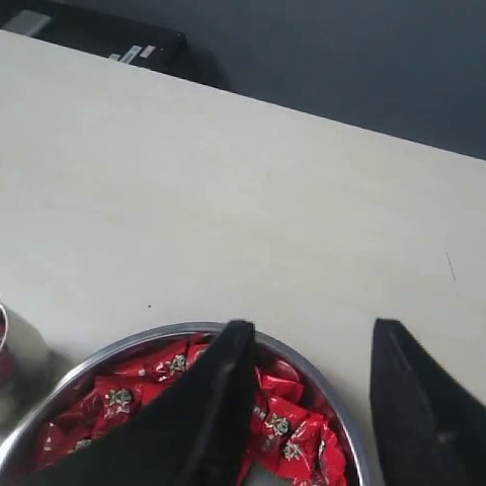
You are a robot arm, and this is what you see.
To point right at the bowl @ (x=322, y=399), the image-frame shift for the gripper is down.
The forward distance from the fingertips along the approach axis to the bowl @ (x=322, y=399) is 16.9 cm.
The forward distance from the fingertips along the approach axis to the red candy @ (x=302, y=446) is 15.6 cm.
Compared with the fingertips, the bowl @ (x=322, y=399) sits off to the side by 0.6 cm to the right.
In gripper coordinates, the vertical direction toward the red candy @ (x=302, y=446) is down.
